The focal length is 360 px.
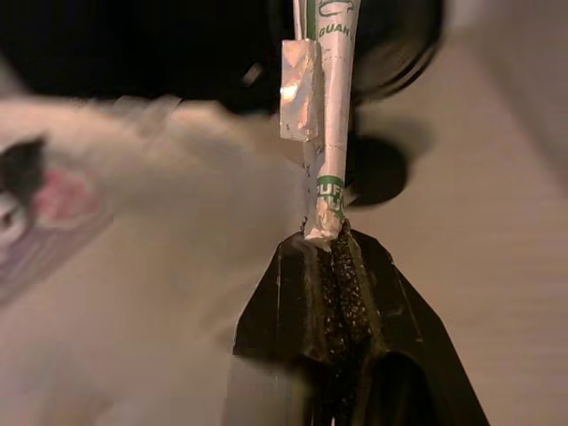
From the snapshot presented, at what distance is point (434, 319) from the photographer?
64 mm

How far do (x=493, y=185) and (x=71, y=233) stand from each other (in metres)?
0.894

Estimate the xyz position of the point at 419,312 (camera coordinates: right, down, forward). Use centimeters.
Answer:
(2.4, 1.9, 6.5)

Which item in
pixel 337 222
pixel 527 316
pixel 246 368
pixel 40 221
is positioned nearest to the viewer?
pixel 246 368

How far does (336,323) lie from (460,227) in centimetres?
86.9

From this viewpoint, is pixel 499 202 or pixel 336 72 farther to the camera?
pixel 499 202

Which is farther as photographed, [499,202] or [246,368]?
[499,202]

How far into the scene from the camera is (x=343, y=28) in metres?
0.099

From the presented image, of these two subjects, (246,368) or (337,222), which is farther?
(337,222)

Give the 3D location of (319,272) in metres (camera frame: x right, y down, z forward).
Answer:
(0.007, 0.013, 0.073)

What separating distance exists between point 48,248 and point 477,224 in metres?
0.846

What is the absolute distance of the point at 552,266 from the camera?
78.5 centimetres

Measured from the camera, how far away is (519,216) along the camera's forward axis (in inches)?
32.56

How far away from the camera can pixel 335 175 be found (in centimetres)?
8.7

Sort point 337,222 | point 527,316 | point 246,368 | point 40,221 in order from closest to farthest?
point 246,368 < point 337,222 < point 40,221 < point 527,316

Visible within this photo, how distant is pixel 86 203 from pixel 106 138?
0.306ft

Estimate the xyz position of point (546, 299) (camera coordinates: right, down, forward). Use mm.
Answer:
(566, 196, 775)

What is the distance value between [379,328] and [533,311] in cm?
90.7

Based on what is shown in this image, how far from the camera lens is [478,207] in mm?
853

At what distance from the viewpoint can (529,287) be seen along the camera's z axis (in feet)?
2.567

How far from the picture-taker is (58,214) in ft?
1.537

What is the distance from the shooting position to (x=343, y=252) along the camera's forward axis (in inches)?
2.99

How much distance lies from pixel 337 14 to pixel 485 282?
84.0 cm
